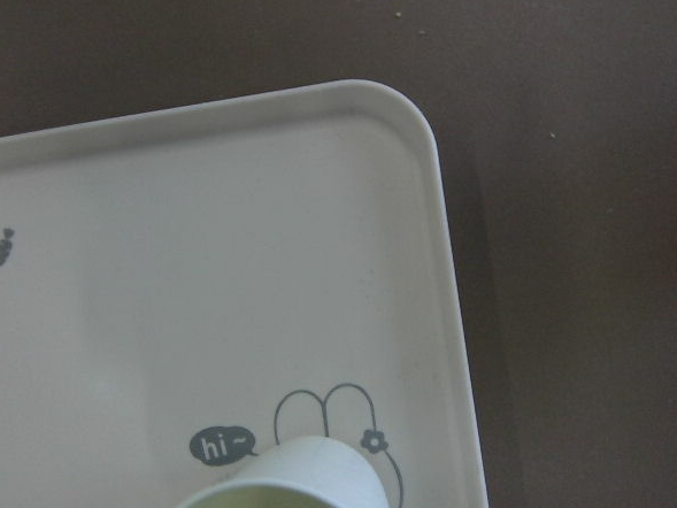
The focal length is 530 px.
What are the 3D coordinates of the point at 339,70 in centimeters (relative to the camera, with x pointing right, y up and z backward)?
(0.0, 7.9, -23.1)

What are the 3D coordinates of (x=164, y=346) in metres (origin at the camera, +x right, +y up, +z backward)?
(-0.075, -0.040, -0.229)

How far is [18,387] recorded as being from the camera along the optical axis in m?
0.23

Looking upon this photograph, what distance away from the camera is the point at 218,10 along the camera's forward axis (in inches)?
9.41

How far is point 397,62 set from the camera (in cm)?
22.8

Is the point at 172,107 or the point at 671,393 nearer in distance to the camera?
the point at 671,393

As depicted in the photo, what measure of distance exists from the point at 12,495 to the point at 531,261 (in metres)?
0.24

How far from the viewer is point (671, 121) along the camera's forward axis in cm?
21.3

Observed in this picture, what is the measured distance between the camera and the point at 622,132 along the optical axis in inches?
8.46

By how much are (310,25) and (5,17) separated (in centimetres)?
14.7

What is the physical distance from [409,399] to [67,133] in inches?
7.35

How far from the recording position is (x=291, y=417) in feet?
0.72

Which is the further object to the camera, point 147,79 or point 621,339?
point 147,79

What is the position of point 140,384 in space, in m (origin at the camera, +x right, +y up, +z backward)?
(-0.085, -0.056, -0.229)

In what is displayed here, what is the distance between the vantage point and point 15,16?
0.821ft

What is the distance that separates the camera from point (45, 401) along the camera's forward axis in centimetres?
23.3

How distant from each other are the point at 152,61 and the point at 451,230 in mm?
153

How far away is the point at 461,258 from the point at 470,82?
7.4 cm

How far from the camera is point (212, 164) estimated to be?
232 millimetres

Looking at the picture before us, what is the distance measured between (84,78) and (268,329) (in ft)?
0.47
